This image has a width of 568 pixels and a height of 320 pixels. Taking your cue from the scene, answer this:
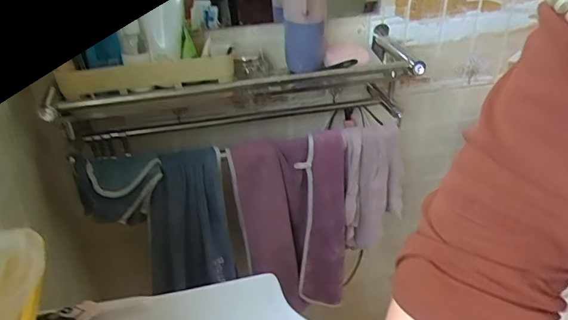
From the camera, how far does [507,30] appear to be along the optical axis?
0.882 m

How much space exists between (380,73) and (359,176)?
197 millimetres

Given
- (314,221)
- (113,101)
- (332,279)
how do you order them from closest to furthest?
1. (113,101)
2. (314,221)
3. (332,279)

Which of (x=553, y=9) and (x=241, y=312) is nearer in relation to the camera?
(x=553, y=9)

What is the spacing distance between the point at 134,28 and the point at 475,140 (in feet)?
1.835

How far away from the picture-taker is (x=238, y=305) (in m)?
0.608

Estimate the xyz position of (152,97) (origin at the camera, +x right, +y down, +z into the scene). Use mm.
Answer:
(-195, -93, 676)

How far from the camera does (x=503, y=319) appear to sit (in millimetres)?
239

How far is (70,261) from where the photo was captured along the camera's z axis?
825mm

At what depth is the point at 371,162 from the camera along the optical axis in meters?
0.830

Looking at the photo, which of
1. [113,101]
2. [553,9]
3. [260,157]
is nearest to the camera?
[553,9]

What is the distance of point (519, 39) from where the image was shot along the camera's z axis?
0.906 metres

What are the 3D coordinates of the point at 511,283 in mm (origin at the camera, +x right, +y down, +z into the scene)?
(121, 66, 241)

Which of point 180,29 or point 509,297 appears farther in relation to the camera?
point 180,29

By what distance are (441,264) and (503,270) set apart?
0.031 metres

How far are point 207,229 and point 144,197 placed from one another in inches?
5.40

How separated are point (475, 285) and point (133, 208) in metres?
0.594

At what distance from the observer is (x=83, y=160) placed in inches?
27.86

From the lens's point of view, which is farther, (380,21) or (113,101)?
(380,21)

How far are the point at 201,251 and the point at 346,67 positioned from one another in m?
0.410

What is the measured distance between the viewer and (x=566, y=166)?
21.9 cm

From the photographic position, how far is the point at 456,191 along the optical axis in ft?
0.840

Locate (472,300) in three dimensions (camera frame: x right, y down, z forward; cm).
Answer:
(10.0, 7.4, 24.2)
